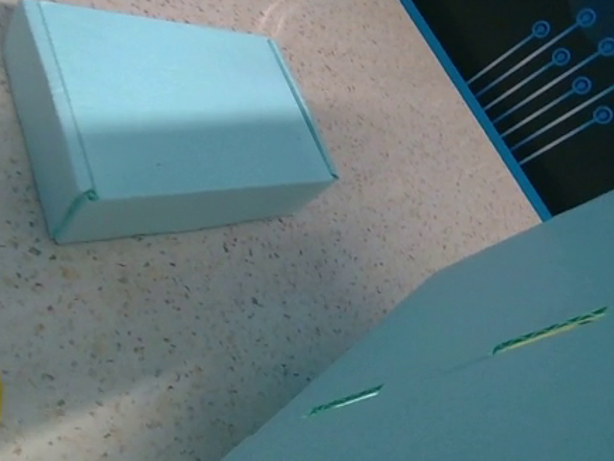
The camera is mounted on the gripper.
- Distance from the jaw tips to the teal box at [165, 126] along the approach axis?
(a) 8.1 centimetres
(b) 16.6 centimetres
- b
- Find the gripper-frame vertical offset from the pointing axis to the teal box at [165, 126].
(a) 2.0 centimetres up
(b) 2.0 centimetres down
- b
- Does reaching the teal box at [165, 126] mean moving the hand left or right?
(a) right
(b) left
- b
